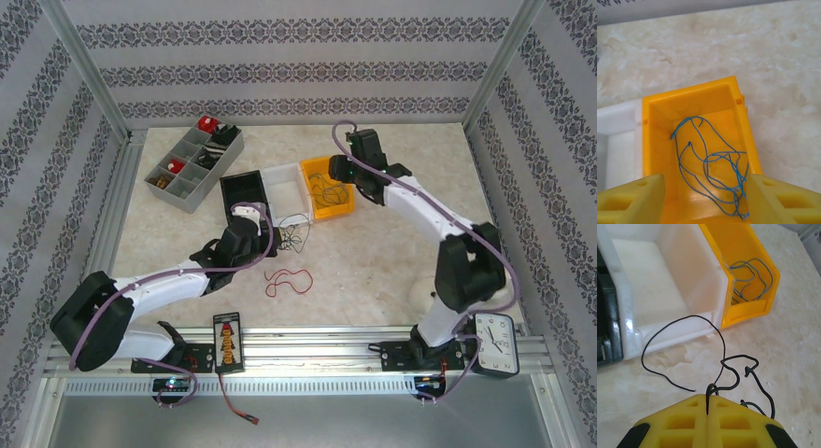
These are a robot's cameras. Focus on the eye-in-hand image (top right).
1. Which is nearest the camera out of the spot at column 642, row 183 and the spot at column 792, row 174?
spot at column 642, row 183
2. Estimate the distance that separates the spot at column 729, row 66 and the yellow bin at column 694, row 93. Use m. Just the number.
0.120
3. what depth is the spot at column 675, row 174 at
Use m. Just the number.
0.251
